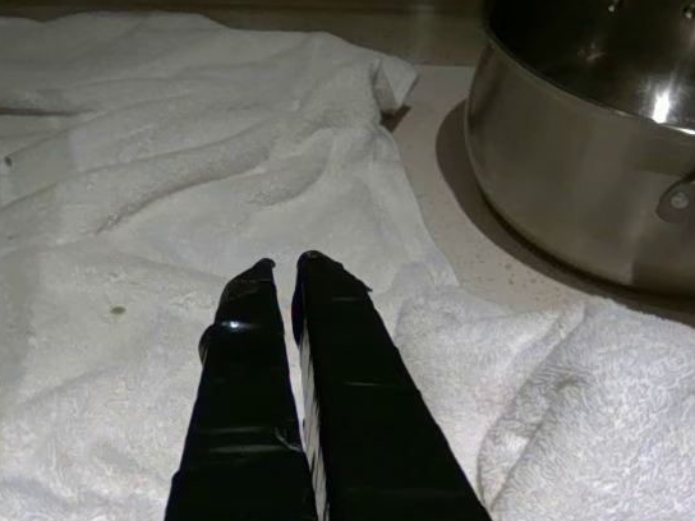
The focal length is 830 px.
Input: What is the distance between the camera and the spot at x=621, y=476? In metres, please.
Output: 0.286 metres
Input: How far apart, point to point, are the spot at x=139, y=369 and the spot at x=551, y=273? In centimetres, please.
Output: 23.9 centimetres
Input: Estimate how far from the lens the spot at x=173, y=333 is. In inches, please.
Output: 15.9 inches
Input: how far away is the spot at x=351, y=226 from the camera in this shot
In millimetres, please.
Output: 496 millimetres
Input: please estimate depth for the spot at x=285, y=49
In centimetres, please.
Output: 62.5 centimetres
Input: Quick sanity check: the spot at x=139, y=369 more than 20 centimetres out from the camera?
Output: yes
